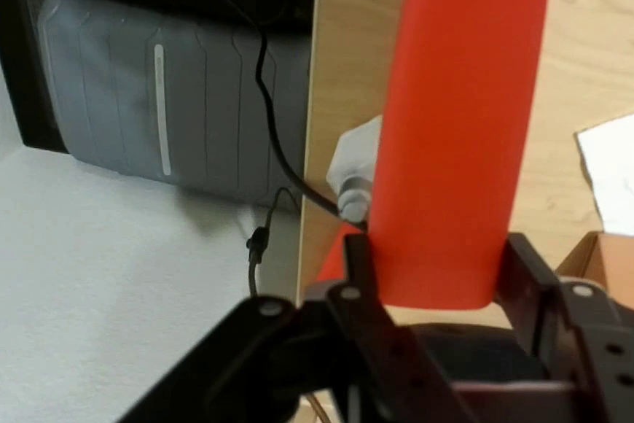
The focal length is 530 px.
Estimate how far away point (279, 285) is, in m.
0.907
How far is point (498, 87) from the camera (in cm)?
14.9
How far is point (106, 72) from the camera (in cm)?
92.9
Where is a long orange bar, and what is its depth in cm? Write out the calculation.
Location: (456, 128)
Edge pixels: (383, 116), (525, 138)
Apparent size = sqrt((525 - 383)**2 + (138 - 116)**2) = 144 px
Real size ~ 4.1 cm
Depth = focal length * real size / apparent size = 530 * 4.1 / 144 = 15.1 cm
